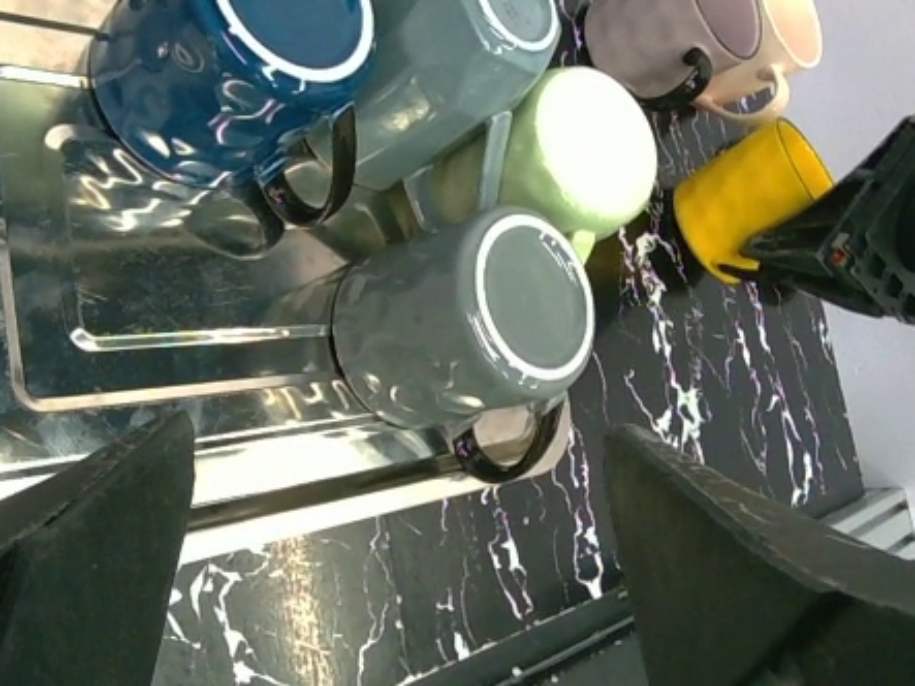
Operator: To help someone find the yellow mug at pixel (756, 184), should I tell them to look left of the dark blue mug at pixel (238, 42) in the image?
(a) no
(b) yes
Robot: a
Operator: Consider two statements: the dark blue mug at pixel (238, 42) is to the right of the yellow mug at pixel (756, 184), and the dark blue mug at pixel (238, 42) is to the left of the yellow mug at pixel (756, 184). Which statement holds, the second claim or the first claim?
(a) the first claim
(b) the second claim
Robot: b
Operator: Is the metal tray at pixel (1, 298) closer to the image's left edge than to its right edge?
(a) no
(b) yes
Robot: b
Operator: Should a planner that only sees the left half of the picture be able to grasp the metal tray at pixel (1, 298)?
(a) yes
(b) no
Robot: a
